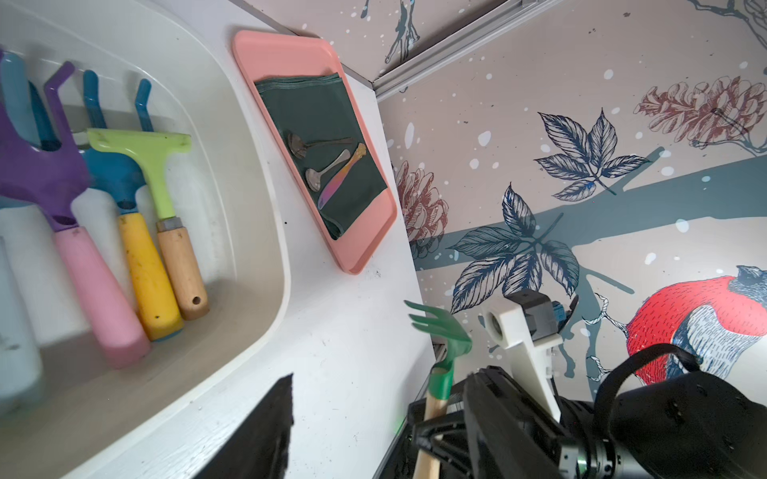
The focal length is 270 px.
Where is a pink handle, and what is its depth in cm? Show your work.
Location: (116, 325)
Endpoints: (68, 229), (133, 362)
Size in pixels = sqrt((133 - 68)^2 + (362 - 229)^2) = 148 px
True size: about 9.9 cm
Distance = focal length * true size / size in pixels = 270 * 9.9 / 148 = 18.1 cm
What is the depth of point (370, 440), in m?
0.45
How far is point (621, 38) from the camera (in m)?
0.53
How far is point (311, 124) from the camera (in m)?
0.46
